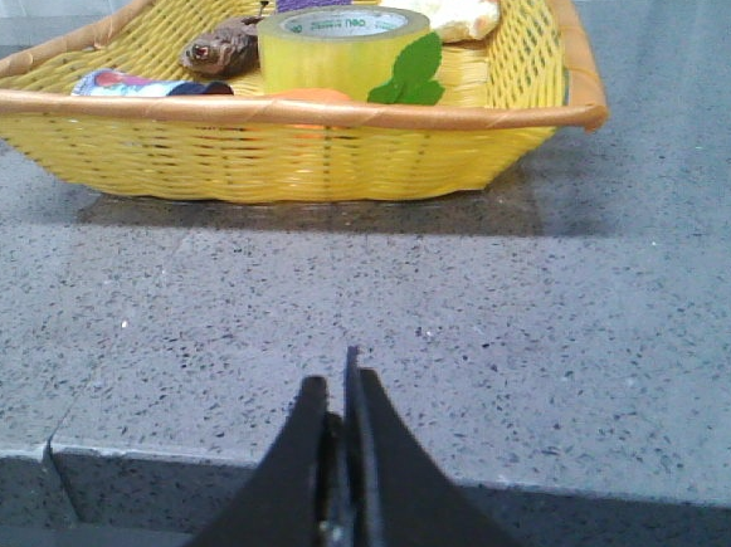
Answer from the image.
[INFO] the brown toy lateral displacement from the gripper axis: Left: 8 centimetres
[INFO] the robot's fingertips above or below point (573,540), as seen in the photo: Above
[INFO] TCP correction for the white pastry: Right: 8 centimetres, up: 8 centimetres
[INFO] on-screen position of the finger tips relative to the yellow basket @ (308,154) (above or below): Below
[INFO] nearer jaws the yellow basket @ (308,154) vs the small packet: The yellow basket
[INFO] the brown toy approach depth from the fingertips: 38 centimetres
